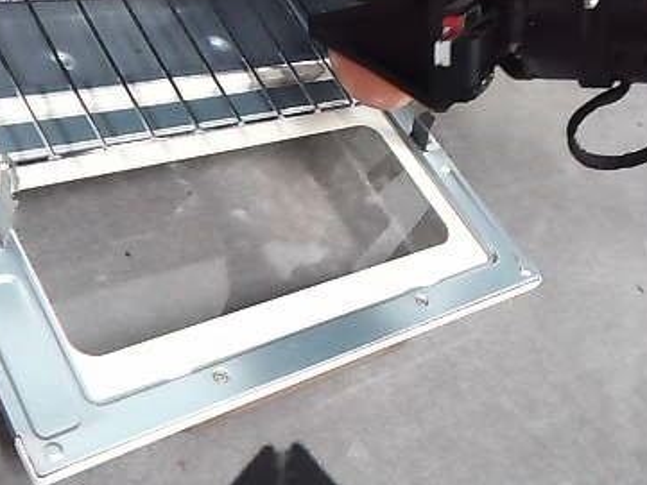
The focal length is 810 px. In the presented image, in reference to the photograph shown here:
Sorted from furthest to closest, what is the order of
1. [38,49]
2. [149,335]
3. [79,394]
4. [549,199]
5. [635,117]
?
[635,117], [549,199], [38,49], [149,335], [79,394]

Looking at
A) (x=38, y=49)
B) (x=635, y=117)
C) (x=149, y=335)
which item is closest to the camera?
(x=149, y=335)

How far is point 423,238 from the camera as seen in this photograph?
1.649 feet

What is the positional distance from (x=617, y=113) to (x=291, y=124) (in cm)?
31.7

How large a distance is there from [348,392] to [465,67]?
0.169 meters

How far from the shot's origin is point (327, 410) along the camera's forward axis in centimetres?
40.2

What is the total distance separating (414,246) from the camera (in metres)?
0.496

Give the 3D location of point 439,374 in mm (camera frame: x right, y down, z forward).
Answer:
(64, 73, 446)

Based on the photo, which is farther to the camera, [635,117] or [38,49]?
[635,117]

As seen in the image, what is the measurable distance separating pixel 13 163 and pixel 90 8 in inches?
5.30

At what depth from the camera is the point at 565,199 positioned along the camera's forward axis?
58.8 centimetres

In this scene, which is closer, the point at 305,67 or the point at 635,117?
the point at 305,67

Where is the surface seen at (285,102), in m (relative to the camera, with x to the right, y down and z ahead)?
(-0.022, -0.083, 0.484)

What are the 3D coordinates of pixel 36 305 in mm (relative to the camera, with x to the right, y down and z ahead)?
(-119, 26, 333)

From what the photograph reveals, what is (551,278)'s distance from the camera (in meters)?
0.531

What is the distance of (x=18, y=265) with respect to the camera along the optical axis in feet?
1.122

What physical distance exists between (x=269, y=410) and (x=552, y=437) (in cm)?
16.7

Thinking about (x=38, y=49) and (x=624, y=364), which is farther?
(x=624, y=364)

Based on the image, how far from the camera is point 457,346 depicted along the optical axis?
1.520 feet

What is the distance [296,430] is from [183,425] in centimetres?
8.0

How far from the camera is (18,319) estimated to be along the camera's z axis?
326 mm

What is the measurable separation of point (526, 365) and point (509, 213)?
119mm

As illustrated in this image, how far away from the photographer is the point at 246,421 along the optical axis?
380mm
